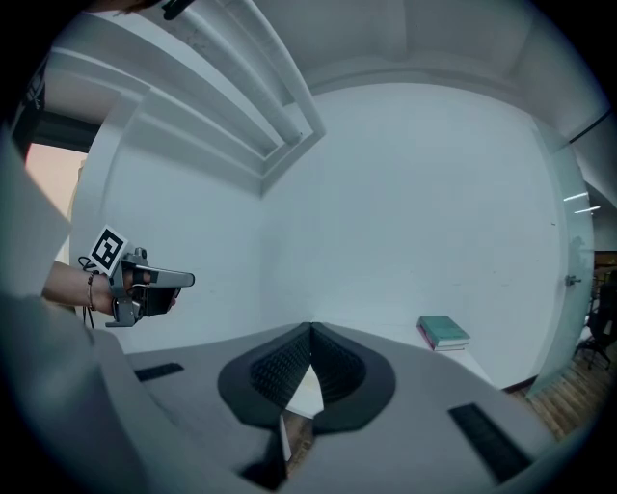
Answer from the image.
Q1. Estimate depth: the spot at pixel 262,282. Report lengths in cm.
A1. Its depth is about 107.4 centimetres.

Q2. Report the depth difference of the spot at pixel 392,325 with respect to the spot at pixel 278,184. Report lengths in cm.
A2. Depth difference is -31.5 centimetres.

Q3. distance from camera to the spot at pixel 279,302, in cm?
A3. Approximately 101.5 centimetres.

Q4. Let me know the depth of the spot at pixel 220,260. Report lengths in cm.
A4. 81.1 centimetres, roughly.

